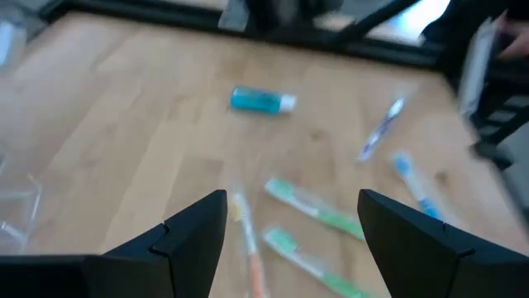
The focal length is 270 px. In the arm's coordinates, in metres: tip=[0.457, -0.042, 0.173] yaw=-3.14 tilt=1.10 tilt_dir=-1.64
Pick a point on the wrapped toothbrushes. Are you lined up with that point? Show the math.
Wrapped toothbrushes: at (247, 240)
Spot straight below the gripper: below the image
Gap right in the image: about -0.006 m
Gap up in the image: about 0.056 m
Image right, in the arm's axes = (cos(yaw), sin(yaw)) = (cos(-3.14), sin(-3.14)) = (-1.000, -0.002)
Image up, in the arm's axes = (-sin(yaw), cos(yaw)) = (0.002, -1.000)
Move = gap right * image right + gap up * image up = -0.006 * (-1.000, -0.002) + 0.056 * (0.002, -1.000) = (0.006, -0.056) m
Target = tip + move = (0.457, -0.042) + (0.006, -0.056) = (0.463, -0.098) m
Distance to move = sqrt(0.006^2 + (-0.056)^2) = 0.056 m
Lined up (within 0.02 m)? 0.056 >= 0.02, so no
